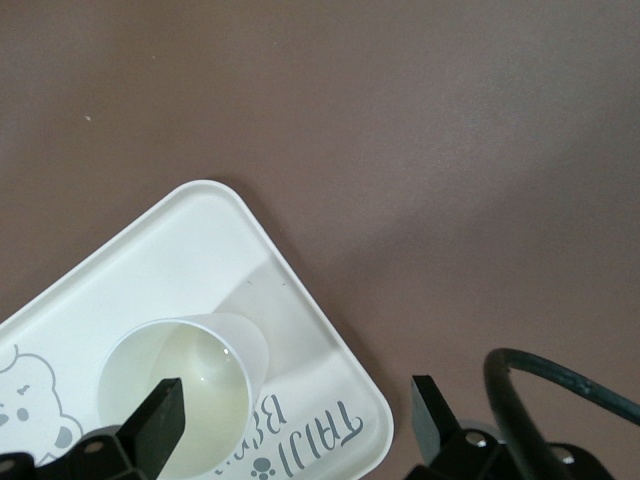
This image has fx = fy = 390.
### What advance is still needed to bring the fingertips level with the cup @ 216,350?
The forward distance from the fingertips along the tool axis to the cup @ 216,350 is 9 centimetres.

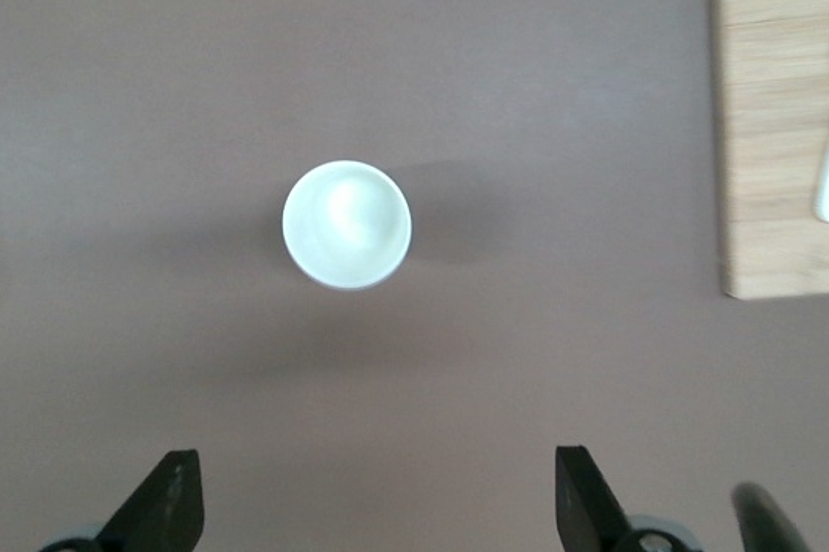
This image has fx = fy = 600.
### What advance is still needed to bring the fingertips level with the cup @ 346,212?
The forward distance from the fingertips along the tool axis to the cup @ 346,212 is 27 centimetres.

